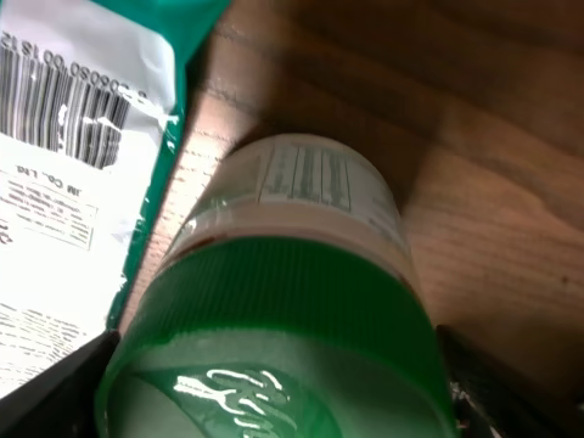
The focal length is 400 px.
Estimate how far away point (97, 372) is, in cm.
7.7
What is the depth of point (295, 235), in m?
0.077
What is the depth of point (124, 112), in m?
0.116
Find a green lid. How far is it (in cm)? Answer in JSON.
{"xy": [279, 346], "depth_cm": 6.1}
